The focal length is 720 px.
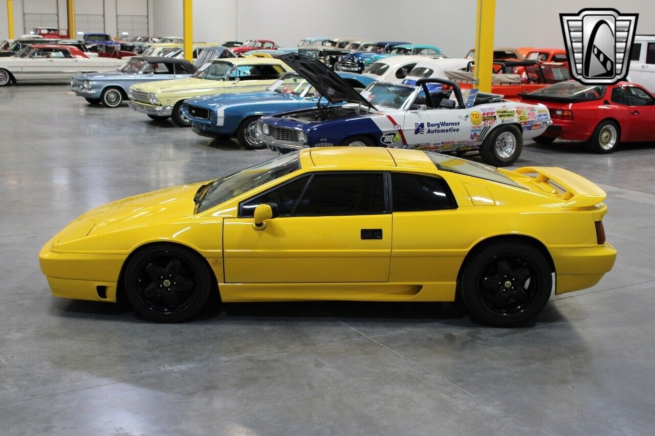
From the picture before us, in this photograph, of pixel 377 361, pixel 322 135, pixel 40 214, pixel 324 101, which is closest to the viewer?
pixel 377 361

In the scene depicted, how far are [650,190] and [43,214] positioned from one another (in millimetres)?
8073

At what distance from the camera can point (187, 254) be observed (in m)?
5.02

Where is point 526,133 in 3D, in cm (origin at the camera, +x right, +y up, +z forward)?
(341, 146, 1238)

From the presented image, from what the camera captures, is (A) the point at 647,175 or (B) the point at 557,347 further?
(A) the point at 647,175

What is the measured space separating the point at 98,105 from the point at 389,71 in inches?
325

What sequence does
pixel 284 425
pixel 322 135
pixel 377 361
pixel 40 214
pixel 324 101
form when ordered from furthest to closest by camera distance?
pixel 324 101, pixel 322 135, pixel 40 214, pixel 377 361, pixel 284 425

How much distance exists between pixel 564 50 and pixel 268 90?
1409cm

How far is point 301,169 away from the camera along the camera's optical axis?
519cm

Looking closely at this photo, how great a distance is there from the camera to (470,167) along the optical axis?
5.73 m

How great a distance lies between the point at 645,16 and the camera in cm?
2344

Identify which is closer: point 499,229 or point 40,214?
point 499,229

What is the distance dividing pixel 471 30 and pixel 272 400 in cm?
2708

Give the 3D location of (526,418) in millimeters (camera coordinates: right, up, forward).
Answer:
(1088, -1097, 3939)

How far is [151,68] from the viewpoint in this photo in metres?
19.2

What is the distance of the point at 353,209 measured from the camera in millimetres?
5117

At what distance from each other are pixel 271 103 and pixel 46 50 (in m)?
15.5

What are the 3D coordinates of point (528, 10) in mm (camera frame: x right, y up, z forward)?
(7612, 7854, 27359)

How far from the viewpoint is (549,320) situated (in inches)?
212

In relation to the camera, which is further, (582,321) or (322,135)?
(322,135)

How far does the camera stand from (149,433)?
372 centimetres

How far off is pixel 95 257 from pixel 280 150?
626cm

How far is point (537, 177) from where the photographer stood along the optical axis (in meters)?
6.11
